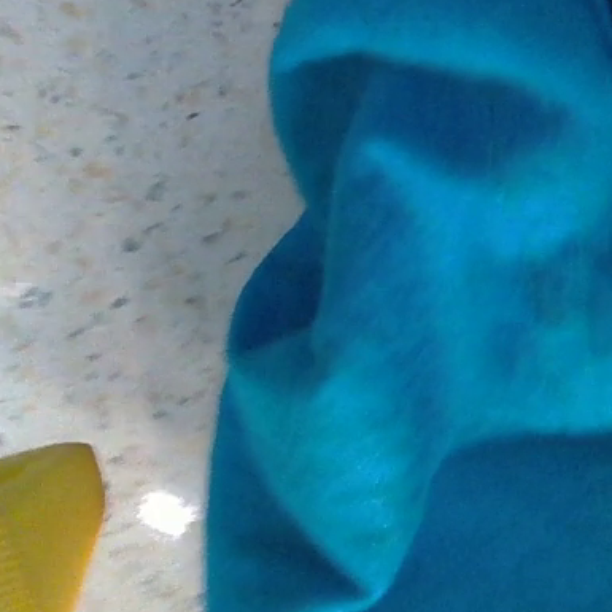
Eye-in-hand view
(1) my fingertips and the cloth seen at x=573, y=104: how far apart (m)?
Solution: Approximately 0.061 m.
